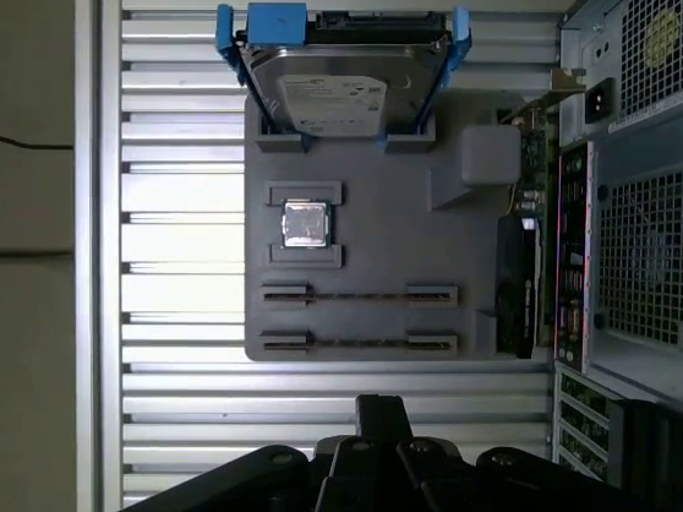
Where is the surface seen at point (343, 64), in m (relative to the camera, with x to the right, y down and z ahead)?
(0.001, -0.095, 0.240)

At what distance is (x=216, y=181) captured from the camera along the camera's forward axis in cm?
37.8

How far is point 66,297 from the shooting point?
1.185m

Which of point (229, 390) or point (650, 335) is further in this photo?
point (229, 390)

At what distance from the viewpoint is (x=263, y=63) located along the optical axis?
0.238 metres

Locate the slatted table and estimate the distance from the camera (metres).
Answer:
(174, 83), 0.379 metres

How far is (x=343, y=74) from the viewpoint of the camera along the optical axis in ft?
0.824

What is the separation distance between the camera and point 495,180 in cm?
23.5

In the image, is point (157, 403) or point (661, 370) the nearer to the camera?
point (661, 370)

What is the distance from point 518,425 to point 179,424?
0.267 m

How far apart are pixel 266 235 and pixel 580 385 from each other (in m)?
0.247

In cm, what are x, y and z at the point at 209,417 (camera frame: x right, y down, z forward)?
(-10.3, 12.7, 37.9)

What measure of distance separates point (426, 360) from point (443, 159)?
0.509 ft

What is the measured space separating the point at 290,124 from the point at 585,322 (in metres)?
0.240

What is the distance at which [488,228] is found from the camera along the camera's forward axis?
37.0cm

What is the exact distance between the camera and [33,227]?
118.8cm

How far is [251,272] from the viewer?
14.55 inches

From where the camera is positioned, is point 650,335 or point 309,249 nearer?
point 650,335
